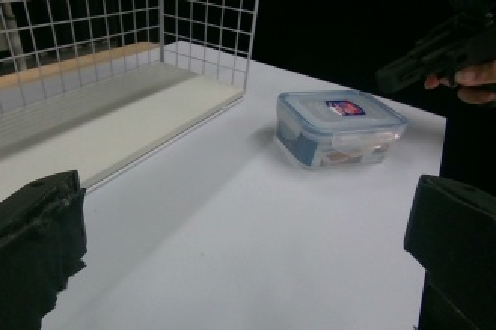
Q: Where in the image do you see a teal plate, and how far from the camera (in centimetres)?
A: Not in this picture
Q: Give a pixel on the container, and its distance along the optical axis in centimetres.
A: <338, 128>, 31.7 cm
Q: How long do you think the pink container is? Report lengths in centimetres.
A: No pink container visible
